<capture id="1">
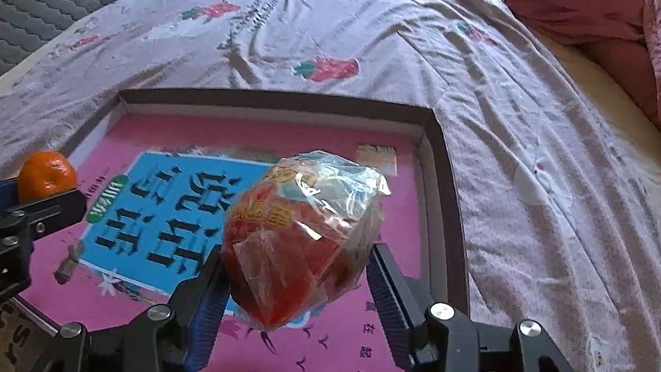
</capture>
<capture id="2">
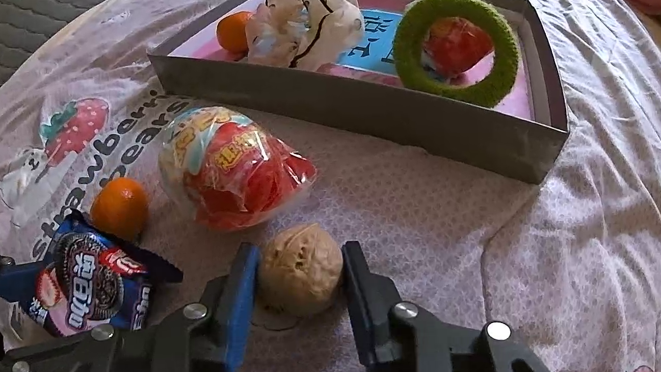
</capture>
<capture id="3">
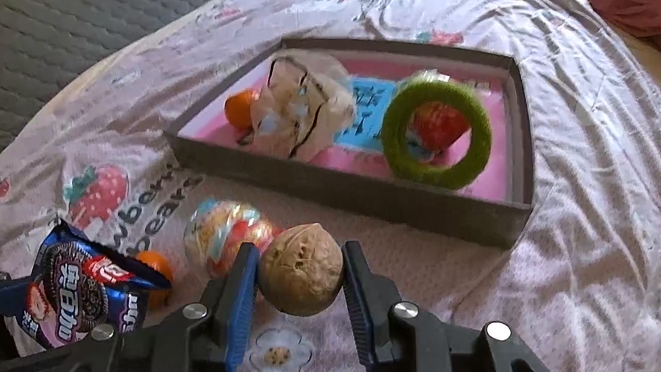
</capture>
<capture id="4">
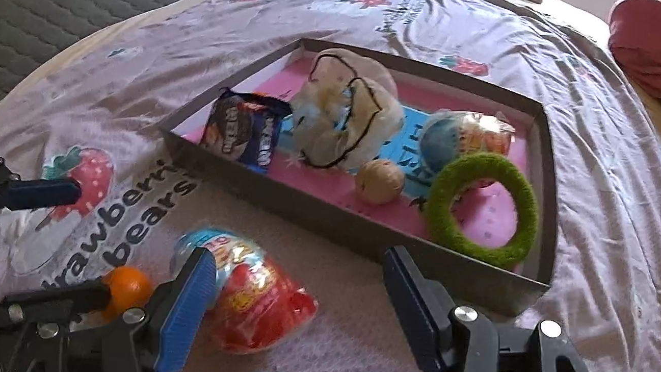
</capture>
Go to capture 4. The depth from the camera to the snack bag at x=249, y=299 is 12.1 centimetres.
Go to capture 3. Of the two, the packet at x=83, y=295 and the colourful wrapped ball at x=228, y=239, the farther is the colourful wrapped ball.
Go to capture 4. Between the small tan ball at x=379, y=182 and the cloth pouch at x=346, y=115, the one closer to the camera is the small tan ball.
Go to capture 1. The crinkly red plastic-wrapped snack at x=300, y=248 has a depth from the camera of 8.2 centimetres.
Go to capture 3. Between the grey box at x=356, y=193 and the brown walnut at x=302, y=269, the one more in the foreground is the brown walnut.
